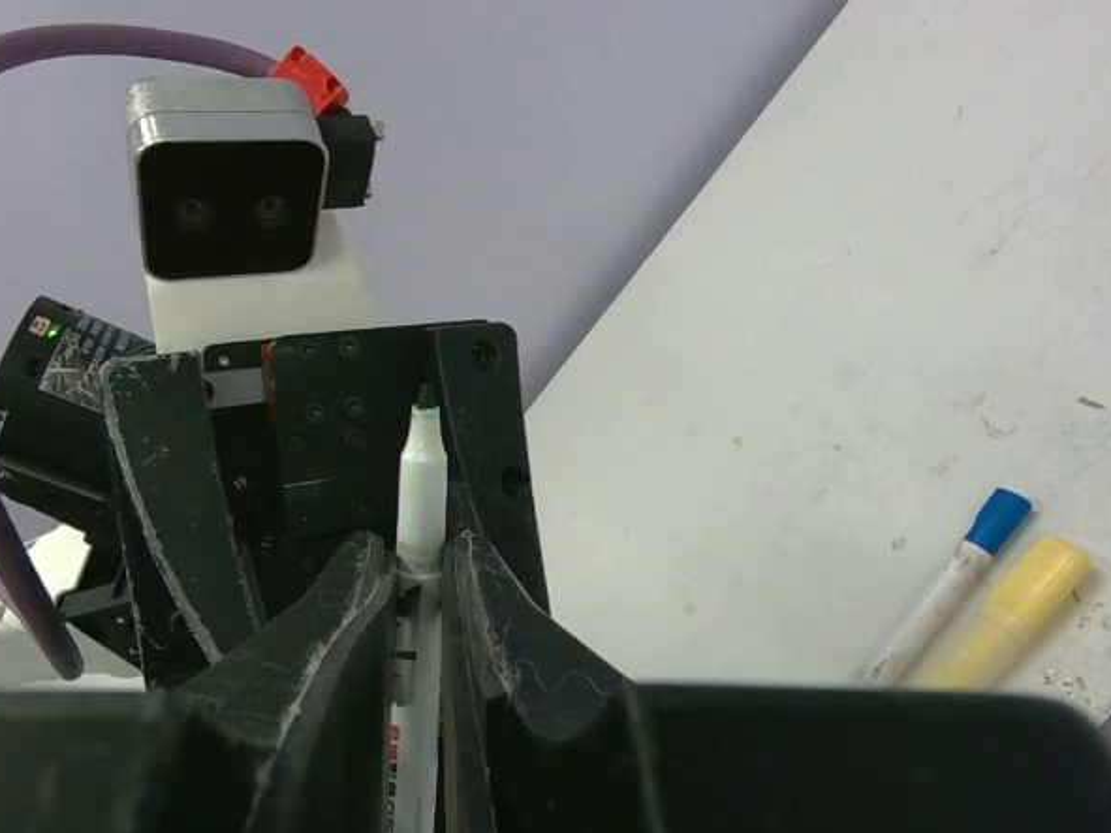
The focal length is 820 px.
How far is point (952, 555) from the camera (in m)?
0.41
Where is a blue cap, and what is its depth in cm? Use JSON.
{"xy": [1002, 512], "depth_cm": 38.6}
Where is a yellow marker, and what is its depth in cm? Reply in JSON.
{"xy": [1025, 600], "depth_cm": 35.7}
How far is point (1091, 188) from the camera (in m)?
0.45
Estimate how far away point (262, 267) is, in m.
0.21
